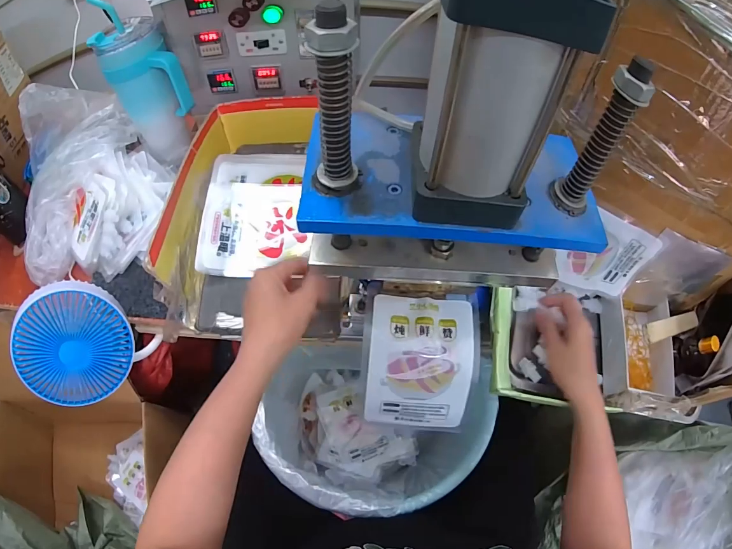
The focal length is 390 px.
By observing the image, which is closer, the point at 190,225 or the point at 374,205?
the point at 374,205

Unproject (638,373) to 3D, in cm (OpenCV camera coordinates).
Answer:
(38.2, 13.2, 43.2)

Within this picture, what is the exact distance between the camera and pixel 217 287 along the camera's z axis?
0.46m

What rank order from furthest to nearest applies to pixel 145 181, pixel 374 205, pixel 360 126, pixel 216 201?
pixel 145 181 → pixel 216 201 → pixel 360 126 → pixel 374 205

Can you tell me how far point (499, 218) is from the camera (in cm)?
25.3

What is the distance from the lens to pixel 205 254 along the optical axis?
0.46 metres

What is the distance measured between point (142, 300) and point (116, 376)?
0.370 feet

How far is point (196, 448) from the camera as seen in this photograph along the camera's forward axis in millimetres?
265

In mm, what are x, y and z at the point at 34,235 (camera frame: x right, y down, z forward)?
(-530, -71, 456)

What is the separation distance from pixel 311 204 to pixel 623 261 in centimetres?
37.5

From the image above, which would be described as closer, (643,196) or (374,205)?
(374,205)

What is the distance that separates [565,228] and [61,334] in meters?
0.52

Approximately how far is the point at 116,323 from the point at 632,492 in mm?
838

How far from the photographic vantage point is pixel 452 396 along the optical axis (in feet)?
1.35

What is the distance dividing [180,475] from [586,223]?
0.38m

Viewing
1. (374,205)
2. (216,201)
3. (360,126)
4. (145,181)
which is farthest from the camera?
(145,181)

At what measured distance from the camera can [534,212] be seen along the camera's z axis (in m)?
0.27

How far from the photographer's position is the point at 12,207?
487 mm

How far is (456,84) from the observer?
0.17m

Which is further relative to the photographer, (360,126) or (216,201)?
(216,201)

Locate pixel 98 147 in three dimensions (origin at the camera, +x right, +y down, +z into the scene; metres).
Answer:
(-0.427, -0.212, 0.496)

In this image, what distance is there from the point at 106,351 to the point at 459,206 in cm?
44.3

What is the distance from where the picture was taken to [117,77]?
0.45 m
